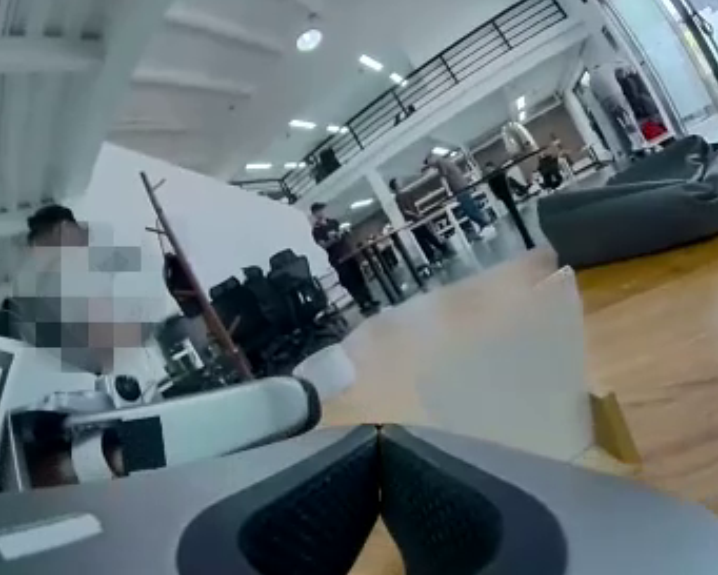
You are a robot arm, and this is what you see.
what is distance of pixel (622, 7) to the camera
Answer in a sentence.

Pixel (622, 7) sits about 2.32m away.

Can you tell how much farther the camera is from pixel (369, 60) than from pixel (213, 477)? Tell me briefly.

Around 5.41m, I think.

At what distance from the camera does pixel (647, 76) appear? Tell me briefly.

Around 2.57m.

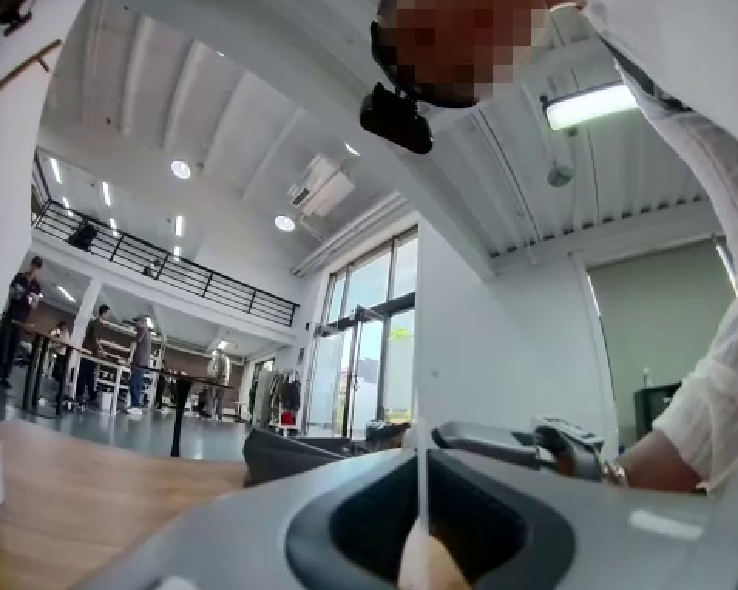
what is distance of pixel (622, 315) to the camera
Answer in a sentence.

Pixel (622, 315) sits about 1.58m away.

Can you tell how much farther the camera is from pixel (241, 193) than from pixel (332, 428)? Tell me briefly.

Around 1.66m, I think.

At what distance from the camera does pixel (511, 346) appear? Tell me briefly.

Around 2.26m.

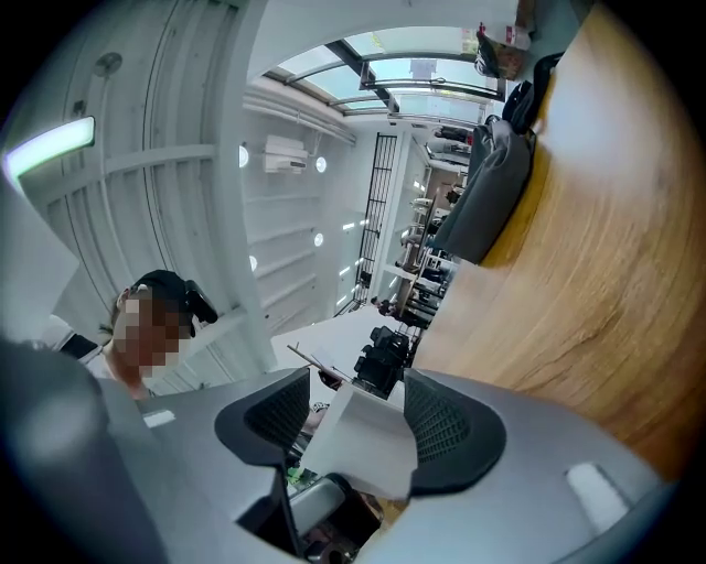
what is distance of pixel (352, 165) to the camera
Answer in a sentence.

Pixel (352, 165) sits about 5.48m away.

Can you tell how much farther the camera is from pixel (372, 387) than from pixel (253, 301)? Tell me briefly.

Around 0.74m, I think.

At what distance from the camera does pixel (392, 355) appear? Tell me briefly.

Around 2.91m.

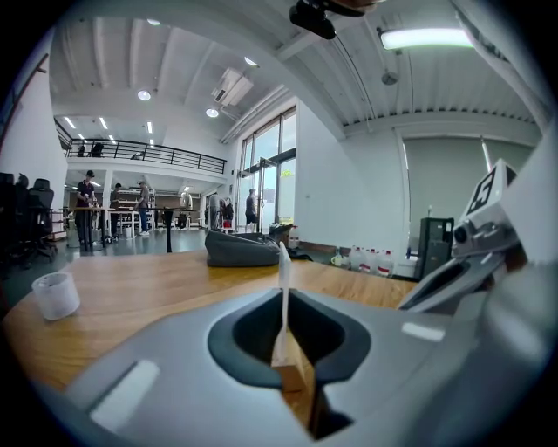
what is distance of pixel (331, 166) to the camera
Answer in a sentence.

Pixel (331, 166) sits about 2.59m away.

Can you tell how much farther the camera is from pixel (208, 126) than from pixel (375, 245)? Tell me briefly.

Around 2.68m, I think.

At what distance from the camera does pixel (260, 122) appear? Tell me briefly.

Around 4.34m.

